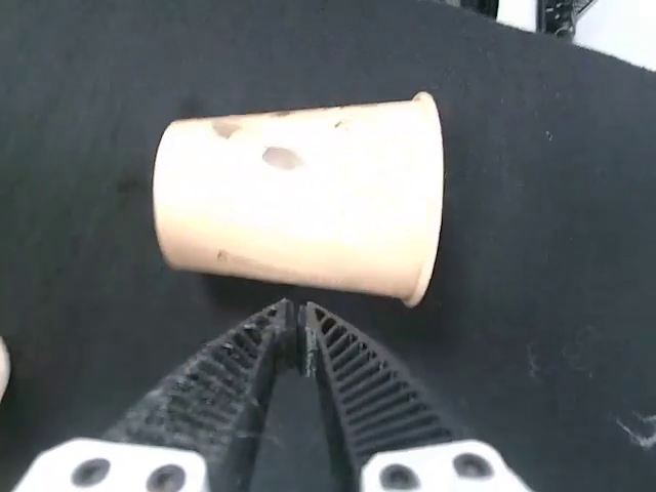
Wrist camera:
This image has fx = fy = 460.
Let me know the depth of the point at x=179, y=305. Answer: 181 millimetres.
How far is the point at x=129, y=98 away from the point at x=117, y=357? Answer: 103 millimetres.
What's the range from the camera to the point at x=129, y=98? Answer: 191 millimetres.
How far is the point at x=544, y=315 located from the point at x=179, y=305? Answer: 151 millimetres.
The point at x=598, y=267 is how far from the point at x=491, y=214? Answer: 52 millimetres.
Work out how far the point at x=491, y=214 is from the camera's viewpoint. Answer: 202 millimetres.
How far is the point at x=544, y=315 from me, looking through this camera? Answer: 198 millimetres.
